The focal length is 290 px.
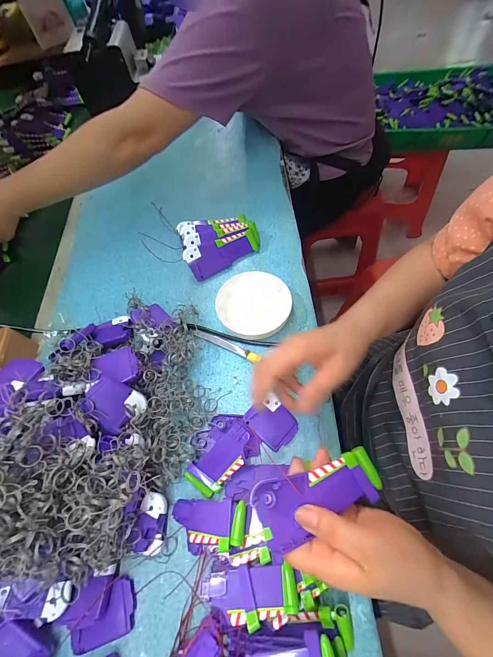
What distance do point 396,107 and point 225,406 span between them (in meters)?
1.193

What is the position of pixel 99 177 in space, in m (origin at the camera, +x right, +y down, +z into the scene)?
(-0.247, -0.254, 0.497)

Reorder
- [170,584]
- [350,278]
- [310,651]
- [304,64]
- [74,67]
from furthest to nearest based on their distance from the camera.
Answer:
[350,278] > [74,67] > [304,64] > [170,584] > [310,651]

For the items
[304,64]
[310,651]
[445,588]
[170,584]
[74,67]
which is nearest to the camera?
[445,588]

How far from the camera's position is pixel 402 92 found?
1.032m

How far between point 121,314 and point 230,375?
19.8cm

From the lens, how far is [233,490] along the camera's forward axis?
12.99 inches

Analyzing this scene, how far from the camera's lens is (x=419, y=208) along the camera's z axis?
127.2 centimetres

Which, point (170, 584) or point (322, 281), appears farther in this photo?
point (322, 281)

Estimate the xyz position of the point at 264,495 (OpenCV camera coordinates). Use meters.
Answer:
(0.016, 0.144, 0.253)

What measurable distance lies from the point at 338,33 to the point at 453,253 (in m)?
0.447

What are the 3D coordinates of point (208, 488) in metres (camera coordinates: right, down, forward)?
(-0.043, 0.180, 0.331)

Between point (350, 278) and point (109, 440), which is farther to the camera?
point (350, 278)

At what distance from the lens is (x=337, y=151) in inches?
25.59

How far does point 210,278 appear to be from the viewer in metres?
0.479

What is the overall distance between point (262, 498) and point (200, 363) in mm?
208

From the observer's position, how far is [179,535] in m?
0.323

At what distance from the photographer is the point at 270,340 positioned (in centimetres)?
41.4

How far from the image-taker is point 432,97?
3.281ft

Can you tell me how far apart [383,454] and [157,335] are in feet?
1.084

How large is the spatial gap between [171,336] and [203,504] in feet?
0.680

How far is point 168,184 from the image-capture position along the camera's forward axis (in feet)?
1.844

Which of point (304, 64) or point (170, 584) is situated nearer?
point (170, 584)
